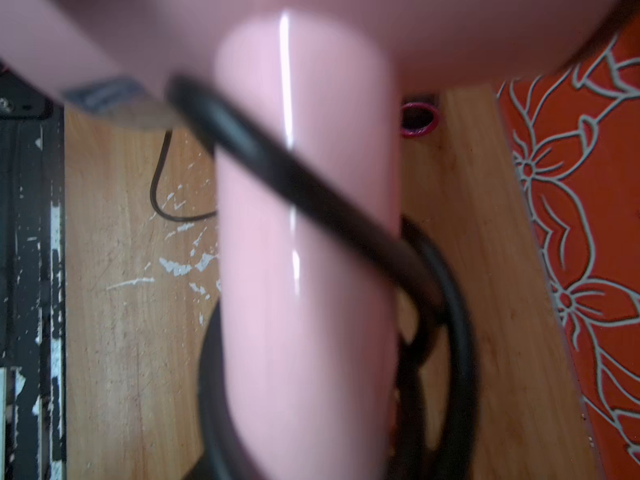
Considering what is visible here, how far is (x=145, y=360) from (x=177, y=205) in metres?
0.176

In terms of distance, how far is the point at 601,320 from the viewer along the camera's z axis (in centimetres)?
45.0

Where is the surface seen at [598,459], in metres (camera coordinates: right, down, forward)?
(0.451, 0.331, 0.454)

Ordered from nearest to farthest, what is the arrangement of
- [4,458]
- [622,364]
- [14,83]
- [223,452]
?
[223,452]
[4,458]
[14,83]
[622,364]

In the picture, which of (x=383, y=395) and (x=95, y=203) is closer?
(x=383, y=395)

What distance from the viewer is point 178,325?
0.326 metres

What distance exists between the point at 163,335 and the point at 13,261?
17.5 cm

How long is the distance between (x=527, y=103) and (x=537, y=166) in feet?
0.371

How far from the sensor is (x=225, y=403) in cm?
7.1

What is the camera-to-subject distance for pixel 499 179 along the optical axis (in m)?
0.504

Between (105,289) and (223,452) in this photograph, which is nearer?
(223,452)

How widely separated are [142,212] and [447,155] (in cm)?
48.5

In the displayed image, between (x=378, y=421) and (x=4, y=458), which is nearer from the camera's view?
(x=378, y=421)

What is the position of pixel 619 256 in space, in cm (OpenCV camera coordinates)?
(45.6, 2.4, 41.9)

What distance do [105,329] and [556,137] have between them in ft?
2.393

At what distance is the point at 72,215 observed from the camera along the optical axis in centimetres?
31.4

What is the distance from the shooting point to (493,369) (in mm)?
429

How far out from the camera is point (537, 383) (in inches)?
17.60

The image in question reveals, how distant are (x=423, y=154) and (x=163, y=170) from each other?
40.5cm

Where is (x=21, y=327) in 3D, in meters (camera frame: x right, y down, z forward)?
(-0.320, 0.088, 0.287)

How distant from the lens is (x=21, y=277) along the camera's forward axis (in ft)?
0.963

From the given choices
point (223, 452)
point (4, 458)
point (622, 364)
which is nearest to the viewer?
point (223, 452)

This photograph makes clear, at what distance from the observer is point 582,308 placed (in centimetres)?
47.3
